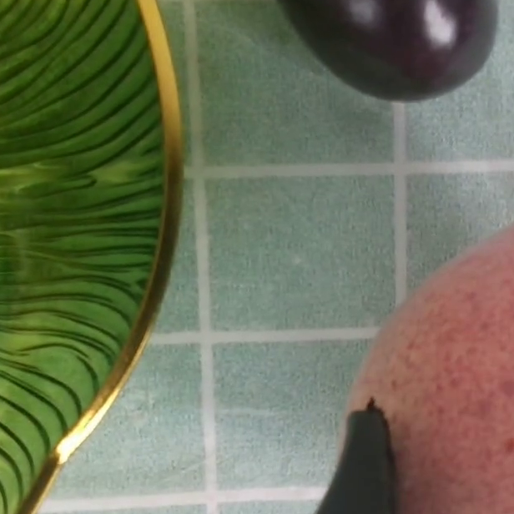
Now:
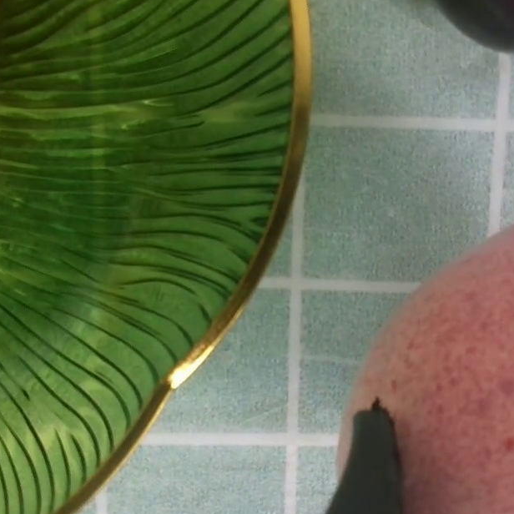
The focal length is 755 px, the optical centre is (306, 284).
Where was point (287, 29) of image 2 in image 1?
[156, 88]
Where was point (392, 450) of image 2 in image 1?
on the gripper
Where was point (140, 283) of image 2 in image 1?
[38, 348]
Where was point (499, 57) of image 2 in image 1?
[390, 102]
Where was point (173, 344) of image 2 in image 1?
[66, 411]
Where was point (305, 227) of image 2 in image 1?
[211, 280]
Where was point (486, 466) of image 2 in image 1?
moved
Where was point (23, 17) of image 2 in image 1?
out of view
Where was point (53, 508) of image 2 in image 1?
out of view
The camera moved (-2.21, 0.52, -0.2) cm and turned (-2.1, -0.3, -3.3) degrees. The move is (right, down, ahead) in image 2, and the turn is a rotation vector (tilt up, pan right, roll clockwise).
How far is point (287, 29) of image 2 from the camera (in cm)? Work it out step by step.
Same point in image 1: (156, 88)
Lens distortion: small
With the camera's turn undone = (156, 88) rotated by (2.1, 0.3, 3.3) degrees = (171, 50)
Parallax in x = 171 - 287 = -116 px
Pixels from centre = 171 - 306 = -135 px
Depth = (focal length · move right - pixels from centre · move ahead) / parallax = (755 · (-2.21) - (-135) · (-0.2)) / (-116) = (-1668.55 - 27) / (-116) = -1695.55 / (-116) = 14.6 cm
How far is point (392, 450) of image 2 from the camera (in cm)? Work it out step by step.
Same point in image 1: it moves with the camera, so can't triangulate
Estimated depth ≈ 9.8 cm
